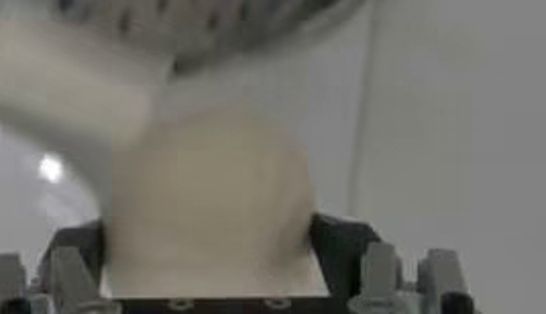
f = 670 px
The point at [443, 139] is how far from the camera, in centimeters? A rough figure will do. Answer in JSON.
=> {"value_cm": 60}
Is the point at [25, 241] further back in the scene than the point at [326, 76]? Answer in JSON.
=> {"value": false}
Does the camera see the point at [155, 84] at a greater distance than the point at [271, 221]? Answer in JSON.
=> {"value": true}
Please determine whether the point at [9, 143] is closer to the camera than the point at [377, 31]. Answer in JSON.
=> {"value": true}
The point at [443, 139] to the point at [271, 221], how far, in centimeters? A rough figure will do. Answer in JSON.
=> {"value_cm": 39}
